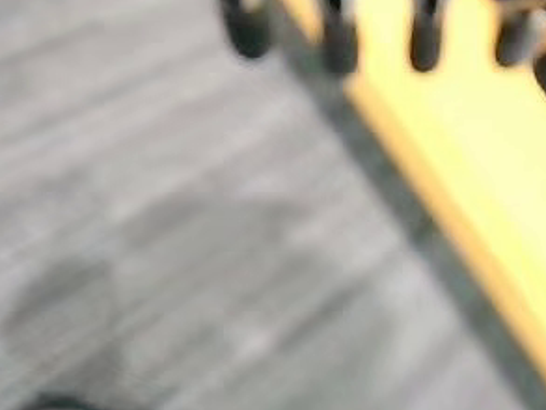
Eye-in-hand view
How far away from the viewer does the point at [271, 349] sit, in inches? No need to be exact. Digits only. 21
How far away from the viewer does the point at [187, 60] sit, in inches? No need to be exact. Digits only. 23
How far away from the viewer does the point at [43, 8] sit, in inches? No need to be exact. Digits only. 23
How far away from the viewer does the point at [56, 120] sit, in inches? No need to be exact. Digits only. 22
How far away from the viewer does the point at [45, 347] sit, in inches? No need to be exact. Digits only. 20
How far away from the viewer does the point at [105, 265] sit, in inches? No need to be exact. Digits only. 21
